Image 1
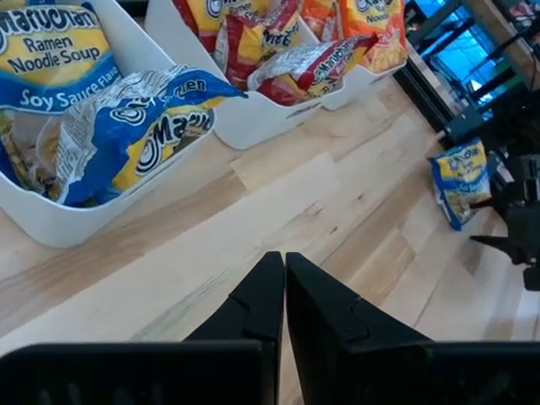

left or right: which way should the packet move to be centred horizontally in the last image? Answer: left
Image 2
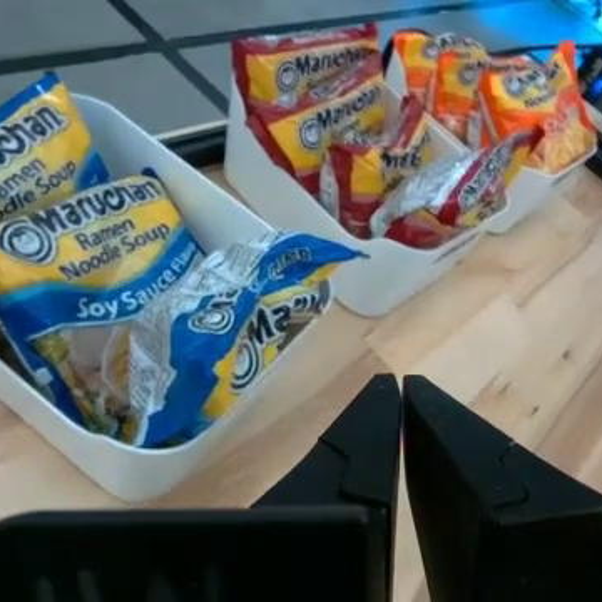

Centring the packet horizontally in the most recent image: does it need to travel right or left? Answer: right
